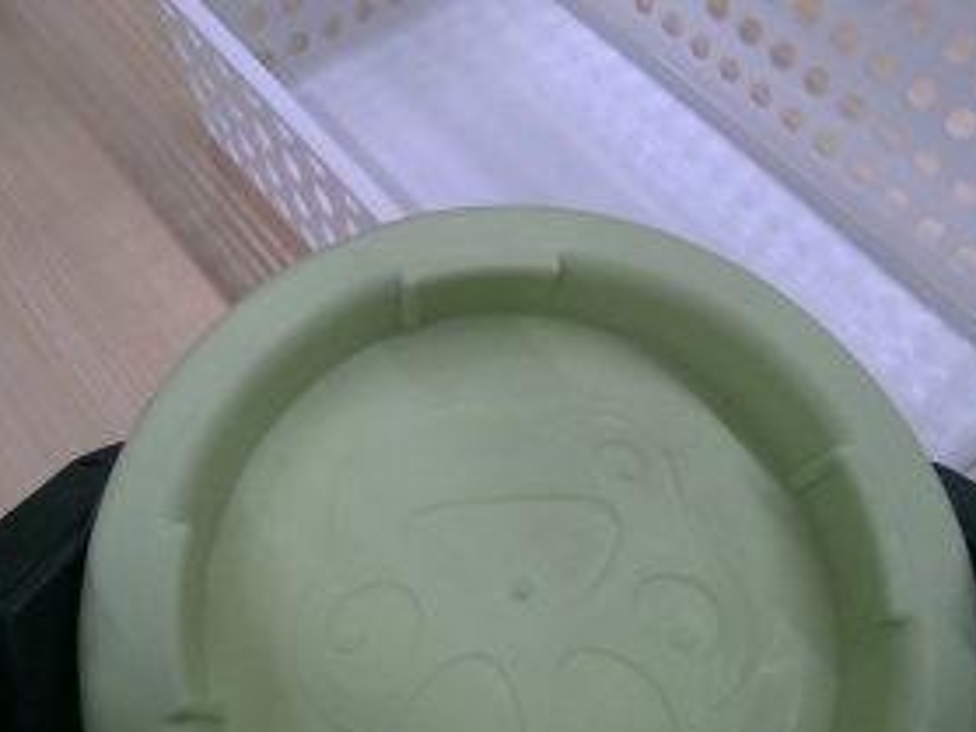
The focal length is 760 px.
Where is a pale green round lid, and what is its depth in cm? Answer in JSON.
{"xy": [529, 586], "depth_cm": 7.3}
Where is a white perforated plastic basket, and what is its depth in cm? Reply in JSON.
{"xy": [900, 148], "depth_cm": 22.9}
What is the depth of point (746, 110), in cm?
26.1
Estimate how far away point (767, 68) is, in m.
0.249
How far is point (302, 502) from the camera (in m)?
0.075
